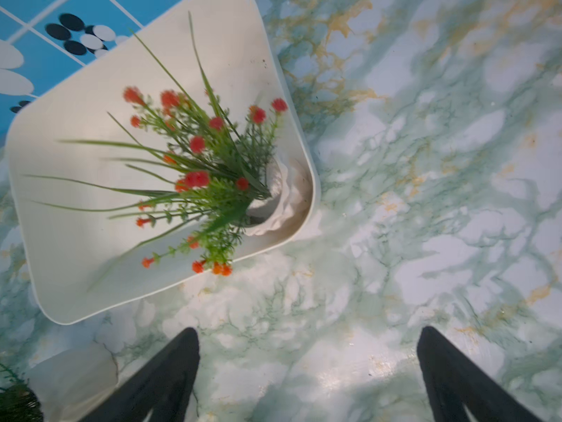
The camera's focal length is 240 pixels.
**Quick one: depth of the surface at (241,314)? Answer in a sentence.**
The camera is 30.5 centimetres from the surface at (241,314).

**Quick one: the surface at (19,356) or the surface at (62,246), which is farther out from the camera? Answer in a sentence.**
The surface at (19,356) is the more distant one.

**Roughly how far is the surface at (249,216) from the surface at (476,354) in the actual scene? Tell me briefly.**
Roughly 26.6 centimetres.

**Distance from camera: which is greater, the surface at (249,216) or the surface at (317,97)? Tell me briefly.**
The surface at (317,97).

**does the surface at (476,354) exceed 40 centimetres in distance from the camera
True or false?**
False.

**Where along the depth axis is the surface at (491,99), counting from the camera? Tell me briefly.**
About 23.1 centimetres from the camera.

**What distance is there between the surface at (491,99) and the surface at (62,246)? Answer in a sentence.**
The distance is about 56.0 centimetres.

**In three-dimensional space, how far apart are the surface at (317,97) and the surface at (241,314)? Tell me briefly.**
Roughly 26.9 centimetres in a straight line.

